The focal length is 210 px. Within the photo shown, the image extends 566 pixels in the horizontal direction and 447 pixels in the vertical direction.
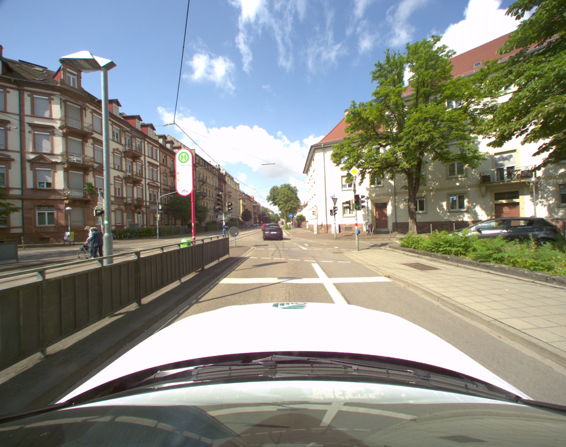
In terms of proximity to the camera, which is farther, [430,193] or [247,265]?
[430,193]

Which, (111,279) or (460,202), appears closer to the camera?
(111,279)

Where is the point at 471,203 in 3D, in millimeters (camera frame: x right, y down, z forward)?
(15990, -1563, 18312)

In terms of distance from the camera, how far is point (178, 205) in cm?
3561

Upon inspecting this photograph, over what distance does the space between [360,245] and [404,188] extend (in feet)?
37.8

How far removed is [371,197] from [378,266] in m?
17.1

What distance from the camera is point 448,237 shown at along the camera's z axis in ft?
24.7

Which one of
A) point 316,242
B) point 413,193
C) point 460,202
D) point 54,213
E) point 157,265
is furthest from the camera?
point 54,213

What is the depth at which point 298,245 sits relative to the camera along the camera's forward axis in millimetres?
14563

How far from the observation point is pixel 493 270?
18.1 feet

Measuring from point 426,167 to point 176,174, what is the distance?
22010mm

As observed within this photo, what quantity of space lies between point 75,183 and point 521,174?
41170 millimetres

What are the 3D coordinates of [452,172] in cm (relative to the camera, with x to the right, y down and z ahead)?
(1525, -452, 1946)

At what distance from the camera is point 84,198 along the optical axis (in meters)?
22.7

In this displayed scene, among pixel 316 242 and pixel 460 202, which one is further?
pixel 460 202

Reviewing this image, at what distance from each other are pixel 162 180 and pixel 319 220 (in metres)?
30.4

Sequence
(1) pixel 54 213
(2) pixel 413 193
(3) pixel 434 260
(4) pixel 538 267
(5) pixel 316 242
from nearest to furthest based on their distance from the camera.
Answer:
(4) pixel 538 267, (3) pixel 434 260, (5) pixel 316 242, (2) pixel 413 193, (1) pixel 54 213

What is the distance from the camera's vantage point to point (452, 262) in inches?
270

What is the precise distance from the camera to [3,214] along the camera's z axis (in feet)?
58.7

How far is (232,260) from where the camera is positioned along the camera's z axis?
27.2 feet

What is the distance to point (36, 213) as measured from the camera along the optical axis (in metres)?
21.3

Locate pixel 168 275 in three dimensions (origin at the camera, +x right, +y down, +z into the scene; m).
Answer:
(-2.60, 1.15, 4.65)

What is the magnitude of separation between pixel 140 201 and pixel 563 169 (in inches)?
1785
